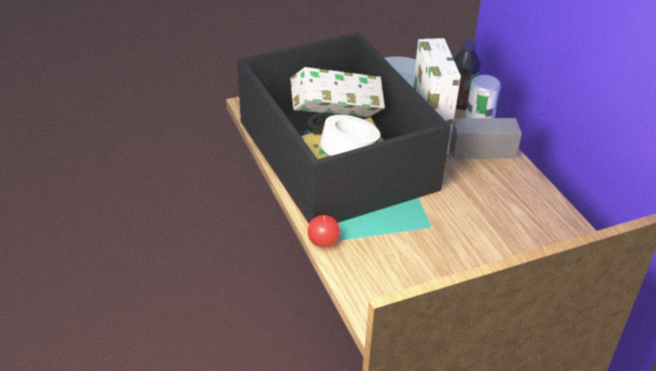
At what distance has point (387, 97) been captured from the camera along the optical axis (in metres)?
1.842

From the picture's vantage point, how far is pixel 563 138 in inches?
76.09

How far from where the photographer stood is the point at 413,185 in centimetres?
170.6

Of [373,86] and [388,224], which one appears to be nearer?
[388,224]

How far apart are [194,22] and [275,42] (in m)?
0.437

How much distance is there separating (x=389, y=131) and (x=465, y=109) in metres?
0.226

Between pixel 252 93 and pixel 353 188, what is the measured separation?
0.329 m

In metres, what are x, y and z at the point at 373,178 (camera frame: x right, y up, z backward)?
(0.089, 0.015, -1.639)

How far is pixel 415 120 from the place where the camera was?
175.3cm

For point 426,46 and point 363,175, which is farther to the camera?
point 426,46

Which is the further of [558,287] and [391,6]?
[391,6]

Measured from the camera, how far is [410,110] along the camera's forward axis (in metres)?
1.760

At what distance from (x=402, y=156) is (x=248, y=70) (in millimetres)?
397

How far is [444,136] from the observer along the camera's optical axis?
5.436 feet

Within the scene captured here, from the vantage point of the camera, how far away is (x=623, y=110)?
5.619ft

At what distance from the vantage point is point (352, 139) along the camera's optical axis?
1652 millimetres

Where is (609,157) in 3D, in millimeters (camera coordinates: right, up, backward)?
(609, 61, -1790)
